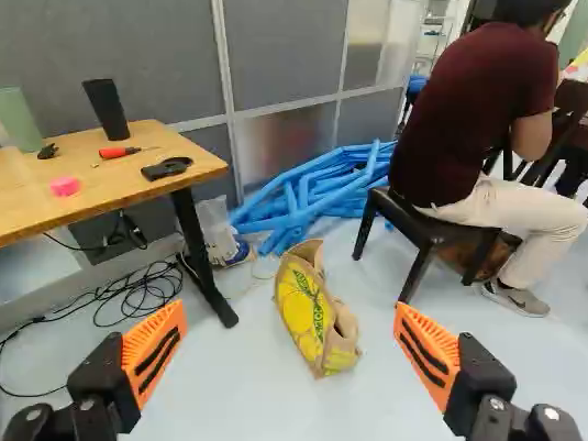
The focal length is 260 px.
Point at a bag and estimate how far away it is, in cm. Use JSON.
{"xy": [313, 319], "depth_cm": 101.0}
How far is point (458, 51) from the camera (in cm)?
82.8
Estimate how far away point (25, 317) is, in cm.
115.4
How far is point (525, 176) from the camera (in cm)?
102.3
